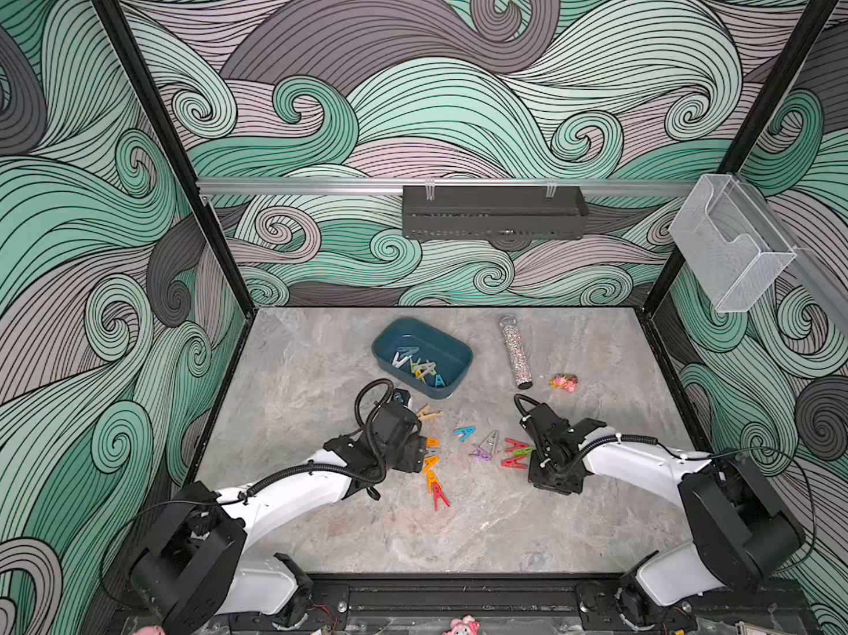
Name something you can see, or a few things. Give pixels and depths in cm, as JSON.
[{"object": "grey clothespin", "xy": [490, 445], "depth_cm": 95.0}, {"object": "red clothespin", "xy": [513, 445], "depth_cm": 95.2}, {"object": "red clothespin", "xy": [438, 492], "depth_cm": 87.8}, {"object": "pink strawberry bear toy", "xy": [562, 380], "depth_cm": 103.6}, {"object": "rhinestone silver microphone", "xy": [523, 375], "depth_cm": 104.4}, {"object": "black base rail", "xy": [327, 601], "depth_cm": 75.1}]
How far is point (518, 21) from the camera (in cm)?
74.8
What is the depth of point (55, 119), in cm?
63.3
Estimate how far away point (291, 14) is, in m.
0.740
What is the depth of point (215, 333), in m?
1.099
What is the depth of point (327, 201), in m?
1.022
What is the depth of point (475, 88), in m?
0.828
